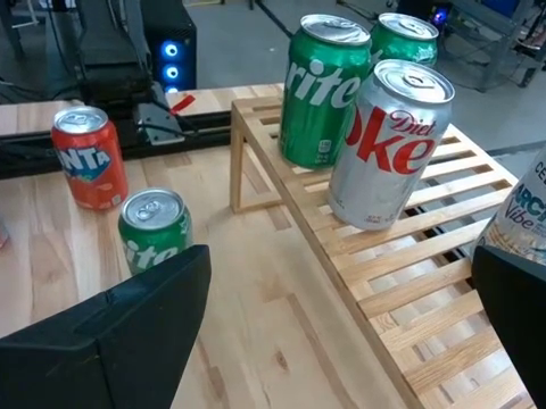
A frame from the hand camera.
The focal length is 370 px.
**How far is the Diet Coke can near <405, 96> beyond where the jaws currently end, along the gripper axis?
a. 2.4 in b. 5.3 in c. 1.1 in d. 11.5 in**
b.

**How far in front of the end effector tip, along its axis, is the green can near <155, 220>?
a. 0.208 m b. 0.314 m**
a.

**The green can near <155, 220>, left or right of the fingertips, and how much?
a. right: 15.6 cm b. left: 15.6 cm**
b.

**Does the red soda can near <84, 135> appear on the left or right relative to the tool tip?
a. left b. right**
a.

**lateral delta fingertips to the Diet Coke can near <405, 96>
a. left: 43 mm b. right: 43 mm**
b.

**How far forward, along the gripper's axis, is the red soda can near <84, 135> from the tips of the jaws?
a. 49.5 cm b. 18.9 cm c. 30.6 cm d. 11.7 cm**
c.

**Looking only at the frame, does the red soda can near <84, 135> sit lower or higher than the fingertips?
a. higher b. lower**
a.

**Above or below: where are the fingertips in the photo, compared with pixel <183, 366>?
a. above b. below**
a.

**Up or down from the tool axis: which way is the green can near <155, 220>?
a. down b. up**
a.

